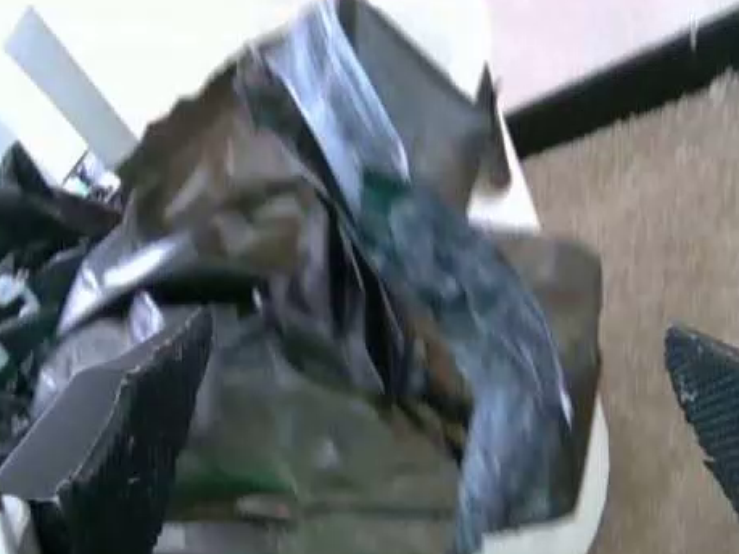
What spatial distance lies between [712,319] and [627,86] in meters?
0.234

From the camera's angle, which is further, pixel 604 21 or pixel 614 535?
pixel 604 21

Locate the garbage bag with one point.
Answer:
[346, 301]

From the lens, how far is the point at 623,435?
384mm

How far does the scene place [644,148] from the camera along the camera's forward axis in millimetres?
534

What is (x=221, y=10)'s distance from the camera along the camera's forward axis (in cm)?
69.4

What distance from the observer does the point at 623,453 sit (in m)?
0.376

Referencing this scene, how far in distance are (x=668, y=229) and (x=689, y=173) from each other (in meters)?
0.053

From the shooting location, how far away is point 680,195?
0.476 meters

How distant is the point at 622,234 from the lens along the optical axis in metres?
0.493

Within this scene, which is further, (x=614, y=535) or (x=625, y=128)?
(x=625, y=128)

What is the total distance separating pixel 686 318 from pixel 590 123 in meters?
0.235

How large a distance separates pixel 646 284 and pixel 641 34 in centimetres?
20.2

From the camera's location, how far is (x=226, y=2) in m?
0.684

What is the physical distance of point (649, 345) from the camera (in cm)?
41.5

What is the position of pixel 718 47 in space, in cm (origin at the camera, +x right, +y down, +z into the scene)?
(33.0, -16.2, 49.9)

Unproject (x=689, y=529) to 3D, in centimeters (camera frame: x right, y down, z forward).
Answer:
(20.4, 12.0, 32.1)
